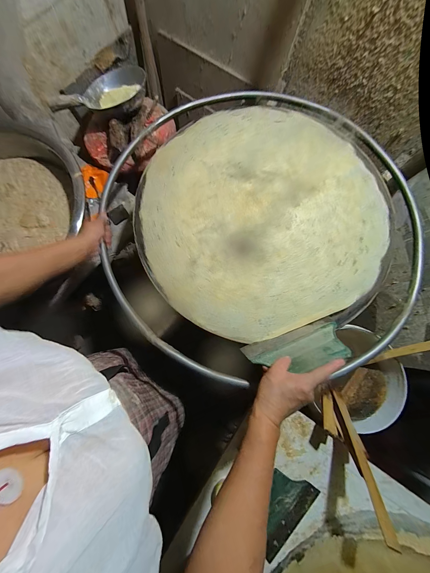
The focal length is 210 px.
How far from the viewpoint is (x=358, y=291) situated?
1.642 ft

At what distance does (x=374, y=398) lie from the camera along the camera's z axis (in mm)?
673

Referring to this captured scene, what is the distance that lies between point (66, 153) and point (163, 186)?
32.8 centimetres

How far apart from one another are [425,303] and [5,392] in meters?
0.973

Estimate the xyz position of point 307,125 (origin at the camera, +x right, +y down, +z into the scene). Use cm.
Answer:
(25.3, -44.6, 58.4)

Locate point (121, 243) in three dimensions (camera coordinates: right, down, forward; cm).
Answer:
(-31.9, -15.0, 72.0)

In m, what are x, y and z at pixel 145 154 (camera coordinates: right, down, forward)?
(-0.251, -0.477, 0.747)

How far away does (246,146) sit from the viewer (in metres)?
0.567

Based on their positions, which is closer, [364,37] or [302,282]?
[302,282]

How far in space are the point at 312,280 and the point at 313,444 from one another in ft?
1.502

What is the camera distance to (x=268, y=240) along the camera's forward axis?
20.36 inches

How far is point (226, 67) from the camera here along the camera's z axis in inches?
32.86

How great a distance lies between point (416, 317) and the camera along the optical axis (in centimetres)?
70.9

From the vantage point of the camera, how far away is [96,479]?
194mm

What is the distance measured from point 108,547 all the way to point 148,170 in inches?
25.14

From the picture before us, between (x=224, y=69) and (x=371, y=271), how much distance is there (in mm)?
961

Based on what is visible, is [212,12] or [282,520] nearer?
[282,520]

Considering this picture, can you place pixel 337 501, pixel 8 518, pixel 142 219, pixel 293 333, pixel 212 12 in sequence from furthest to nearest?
pixel 212 12, pixel 337 501, pixel 142 219, pixel 293 333, pixel 8 518

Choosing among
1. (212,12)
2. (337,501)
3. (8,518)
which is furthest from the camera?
(212,12)

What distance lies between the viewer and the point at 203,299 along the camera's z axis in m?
0.489

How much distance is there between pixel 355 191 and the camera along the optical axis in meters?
0.554

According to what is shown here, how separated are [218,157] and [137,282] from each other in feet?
3.081

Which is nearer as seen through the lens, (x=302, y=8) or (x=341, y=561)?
(x=341, y=561)
